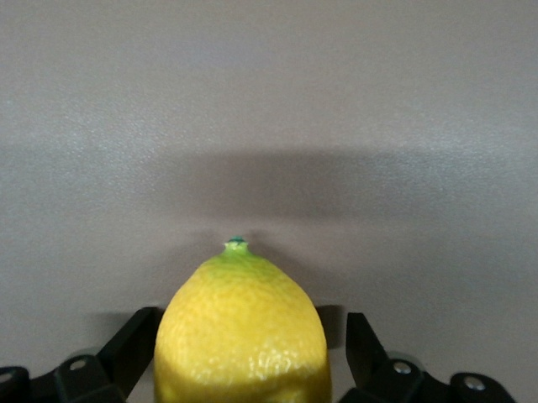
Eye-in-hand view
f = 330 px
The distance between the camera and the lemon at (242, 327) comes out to 0.096 m.
